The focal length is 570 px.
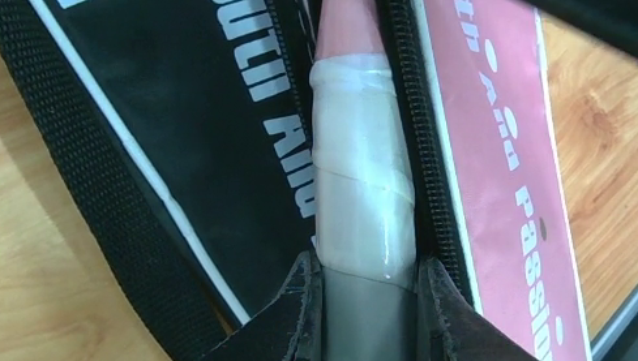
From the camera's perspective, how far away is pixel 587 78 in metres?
0.324

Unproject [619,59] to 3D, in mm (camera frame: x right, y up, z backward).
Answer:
(193, 78, -346)

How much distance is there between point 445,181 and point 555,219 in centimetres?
8.7

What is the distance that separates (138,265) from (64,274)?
0.068 ft

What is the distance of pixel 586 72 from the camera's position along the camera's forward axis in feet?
1.066

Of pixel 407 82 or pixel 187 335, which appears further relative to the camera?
pixel 187 335

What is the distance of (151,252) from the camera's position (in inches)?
6.80

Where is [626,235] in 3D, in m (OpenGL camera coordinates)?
(0.199, -0.035, -0.343)

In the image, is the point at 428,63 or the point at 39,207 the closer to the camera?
the point at 428,63

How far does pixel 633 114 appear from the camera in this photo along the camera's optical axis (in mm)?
353

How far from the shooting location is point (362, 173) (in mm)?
131

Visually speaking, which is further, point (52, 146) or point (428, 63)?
point (52, 146)

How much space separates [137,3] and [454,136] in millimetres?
95

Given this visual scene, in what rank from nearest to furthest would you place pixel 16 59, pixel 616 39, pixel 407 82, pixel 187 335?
pixel 616 39 → pixel 407 82 → pixel 16 59 → pixel 187 335

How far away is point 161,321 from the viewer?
17.6 centimetres

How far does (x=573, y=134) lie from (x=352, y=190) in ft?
0.762

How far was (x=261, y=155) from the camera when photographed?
183 millimetres

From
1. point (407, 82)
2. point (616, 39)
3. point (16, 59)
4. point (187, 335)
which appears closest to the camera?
point (616, 39)

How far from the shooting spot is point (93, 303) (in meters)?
0.175

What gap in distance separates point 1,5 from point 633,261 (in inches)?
14.09

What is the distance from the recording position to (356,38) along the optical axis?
13.5cm

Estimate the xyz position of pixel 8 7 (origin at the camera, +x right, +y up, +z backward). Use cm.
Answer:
(-7.8, 4.4, -15.3)

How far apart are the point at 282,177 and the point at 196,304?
0.048m
